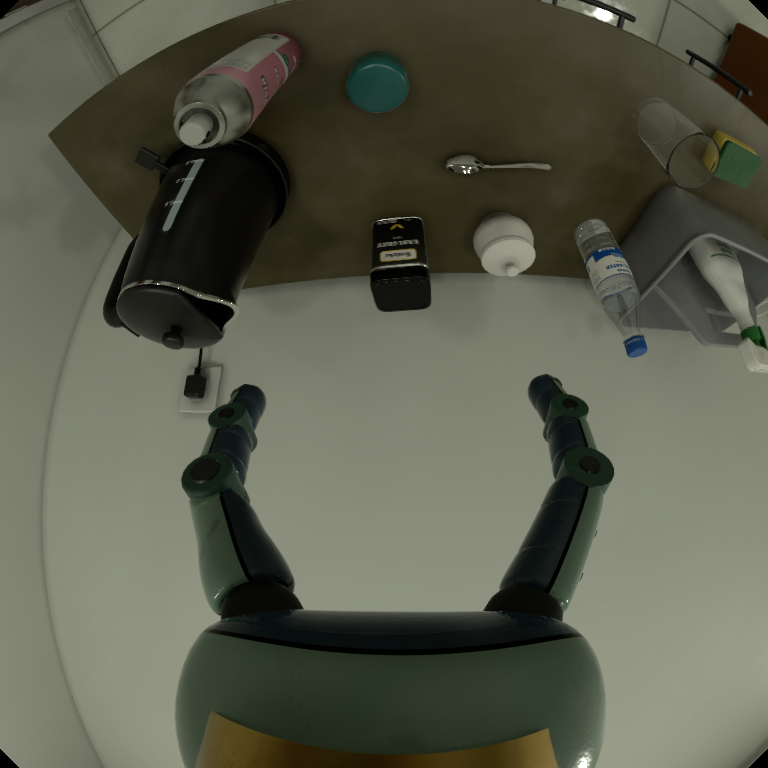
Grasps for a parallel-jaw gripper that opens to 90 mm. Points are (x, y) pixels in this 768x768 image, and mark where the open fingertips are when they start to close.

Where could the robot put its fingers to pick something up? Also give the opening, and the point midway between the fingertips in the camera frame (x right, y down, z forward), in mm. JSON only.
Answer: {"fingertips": [[336, 79], [417, 81]], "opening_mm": 76, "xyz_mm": [-6, -286, 202]}

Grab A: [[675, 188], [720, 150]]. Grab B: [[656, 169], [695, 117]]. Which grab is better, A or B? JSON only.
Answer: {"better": "B", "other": "slips"}

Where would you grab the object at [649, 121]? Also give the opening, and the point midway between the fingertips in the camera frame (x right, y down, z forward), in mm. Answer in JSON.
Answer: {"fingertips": [[658, 170], [702, 123]], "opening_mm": 90, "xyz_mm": [322, -257, 166]}

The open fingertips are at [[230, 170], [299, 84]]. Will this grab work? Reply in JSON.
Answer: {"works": false, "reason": "misses"}

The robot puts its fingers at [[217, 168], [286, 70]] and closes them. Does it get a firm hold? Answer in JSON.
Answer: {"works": false, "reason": "slips"}

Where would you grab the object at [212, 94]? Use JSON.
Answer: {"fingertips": [[174, 73], [258, 141]]}

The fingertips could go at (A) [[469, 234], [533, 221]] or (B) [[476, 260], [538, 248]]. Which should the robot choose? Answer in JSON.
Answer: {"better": "B", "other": "slips"}

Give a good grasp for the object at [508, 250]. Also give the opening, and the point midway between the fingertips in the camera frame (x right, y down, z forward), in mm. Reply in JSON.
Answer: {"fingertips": [[476, 261], [538, 246]], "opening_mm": 90, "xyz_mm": [168, -177, 388]}

